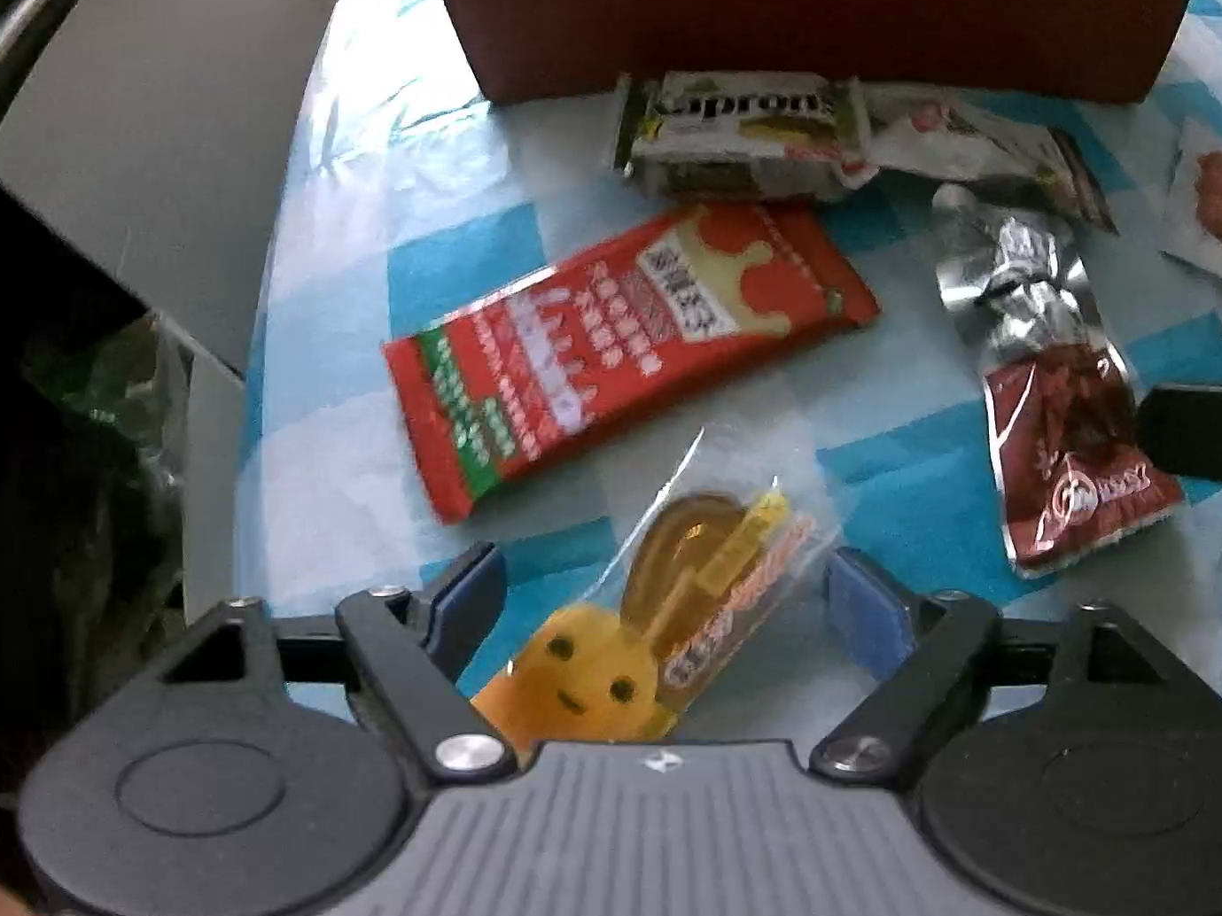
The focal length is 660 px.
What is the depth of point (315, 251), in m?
0.217
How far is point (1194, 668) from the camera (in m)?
0.131
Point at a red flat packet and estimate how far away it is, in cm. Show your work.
Position in the image: (622, 343)
Edges: (408, 440), (826, 236)
Span in the image = √((826 − 408)² + (440 − 236)²) = 465 px
Actual span ≈ 13.2 cm
Depth = focal length × actual span / span in the image = 660 × 13.2 / 465 = 18.7 cm
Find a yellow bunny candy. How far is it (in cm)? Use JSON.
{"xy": [657, 640], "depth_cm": 14.0}
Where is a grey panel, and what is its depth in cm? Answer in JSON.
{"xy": [152, 81], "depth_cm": 26.4}
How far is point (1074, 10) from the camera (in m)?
0.175
